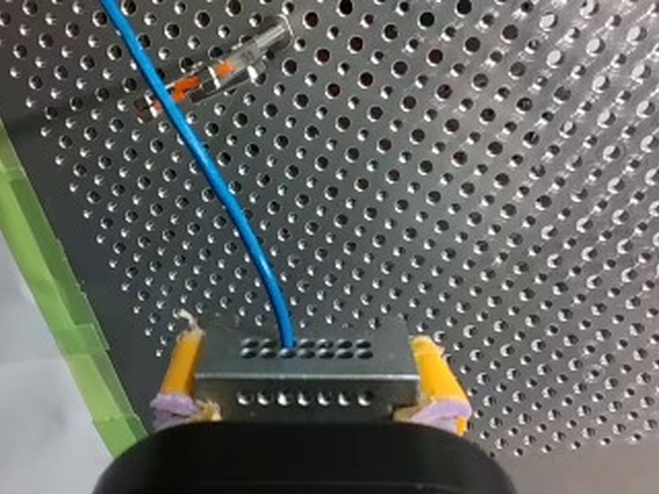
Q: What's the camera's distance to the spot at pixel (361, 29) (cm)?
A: 35.1 cm.
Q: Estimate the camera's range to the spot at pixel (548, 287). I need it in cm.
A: 40.2 cm.
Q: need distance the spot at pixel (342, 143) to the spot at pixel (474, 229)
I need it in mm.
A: 98 mm.
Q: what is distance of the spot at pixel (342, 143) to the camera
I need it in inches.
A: 15.0 in.
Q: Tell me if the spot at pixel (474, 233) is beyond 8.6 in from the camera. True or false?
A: True.
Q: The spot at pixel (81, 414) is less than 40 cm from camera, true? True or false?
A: False.
